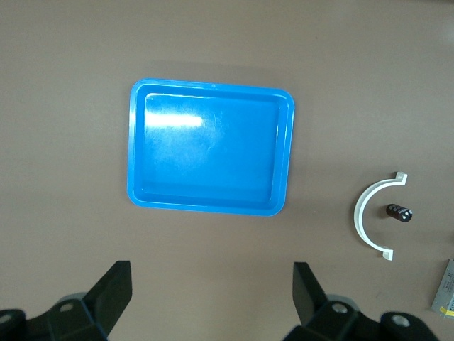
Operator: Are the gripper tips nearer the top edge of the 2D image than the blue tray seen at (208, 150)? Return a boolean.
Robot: false
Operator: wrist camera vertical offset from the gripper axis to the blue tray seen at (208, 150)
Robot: 2.9 inches up
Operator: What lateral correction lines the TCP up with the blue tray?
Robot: 1.3 inches left
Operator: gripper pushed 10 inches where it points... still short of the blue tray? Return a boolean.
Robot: true
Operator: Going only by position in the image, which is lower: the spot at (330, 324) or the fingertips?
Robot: the spot at (330, 324)
